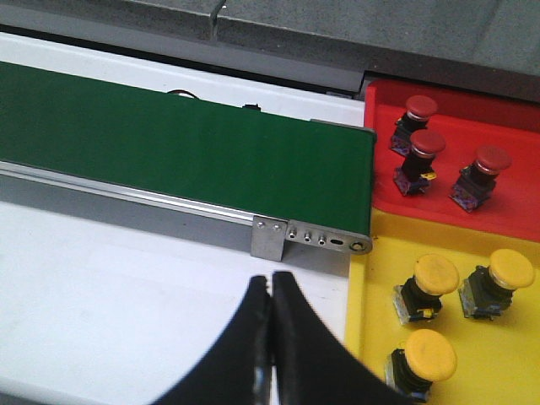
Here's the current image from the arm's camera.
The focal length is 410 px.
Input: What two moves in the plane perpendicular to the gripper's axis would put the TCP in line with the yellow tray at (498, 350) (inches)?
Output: right: 8.3 / down: 8.1
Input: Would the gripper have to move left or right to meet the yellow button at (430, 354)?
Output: right
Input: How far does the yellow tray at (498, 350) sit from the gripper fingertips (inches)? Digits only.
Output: 14.4
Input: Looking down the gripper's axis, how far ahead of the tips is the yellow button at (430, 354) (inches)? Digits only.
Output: 5.9
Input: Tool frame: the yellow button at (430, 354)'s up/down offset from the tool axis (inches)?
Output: down: 5.9
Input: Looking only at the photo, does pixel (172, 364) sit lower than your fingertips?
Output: yes
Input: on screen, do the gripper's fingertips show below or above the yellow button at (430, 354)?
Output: above
